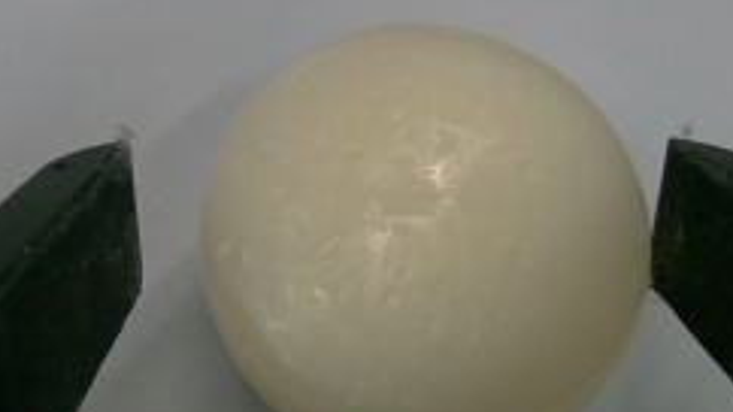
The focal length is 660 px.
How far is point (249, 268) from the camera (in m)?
0.09
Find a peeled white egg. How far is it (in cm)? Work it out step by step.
Position in the image: (428, 219)
Edge pixels: (204, 251), (646, 251)
Span in pixels = 646 - 204 = 442 px
Real span: about 6.4 cm
Distance from the camera = focal length * real span / span in pixels = 660 * 6.4 / 442 = 9.6 cm
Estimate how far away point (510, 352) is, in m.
0.08
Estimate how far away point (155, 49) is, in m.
0.14
